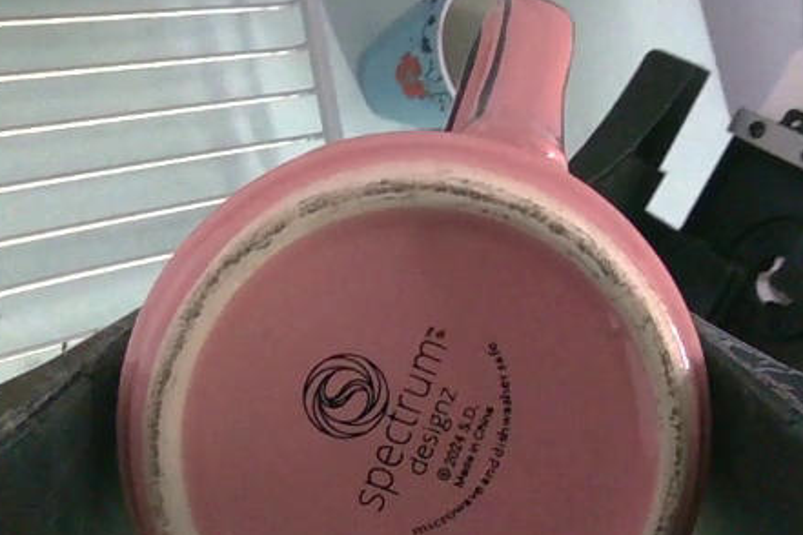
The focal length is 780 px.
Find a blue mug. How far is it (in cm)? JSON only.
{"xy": [410, 70], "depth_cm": 42.3}
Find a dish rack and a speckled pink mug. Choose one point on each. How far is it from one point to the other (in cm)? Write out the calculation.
Dish rack: pixel (93, 102), depth ~ 39.9 cm
Speckled pink mug: pixel (416, 393), depth ~ 10.3 cm
Offset across the image ~ 19.0 cm
Depth offset = 39.9 - 10.3 = 29.6 cm
Distance = sqrt(offset across the image**2 + depth offset**2) = sqrt(19.0**2 + 29.6**2) = 35.2 cm
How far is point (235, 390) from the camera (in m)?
0.102
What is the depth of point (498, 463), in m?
0.104
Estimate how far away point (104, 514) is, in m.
0.104
